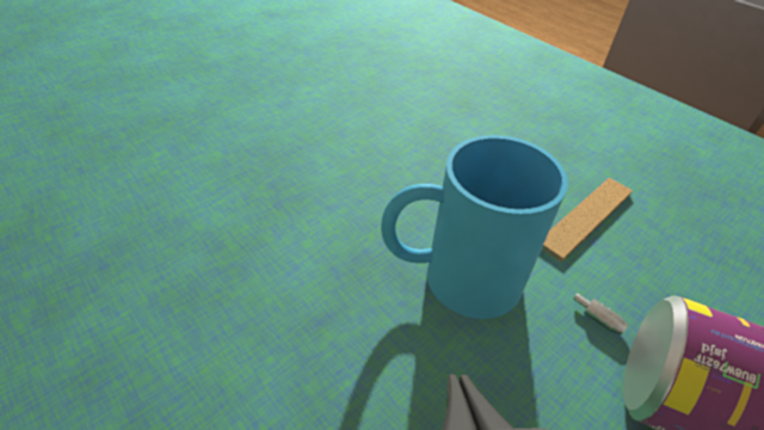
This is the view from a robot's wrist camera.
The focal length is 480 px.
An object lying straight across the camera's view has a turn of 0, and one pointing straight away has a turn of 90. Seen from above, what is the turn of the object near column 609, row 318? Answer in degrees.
45°
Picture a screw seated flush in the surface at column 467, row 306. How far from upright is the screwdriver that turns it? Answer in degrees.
90°
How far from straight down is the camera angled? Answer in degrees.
45°
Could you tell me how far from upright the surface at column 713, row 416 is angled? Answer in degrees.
24°
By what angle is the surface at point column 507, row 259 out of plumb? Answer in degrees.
0°
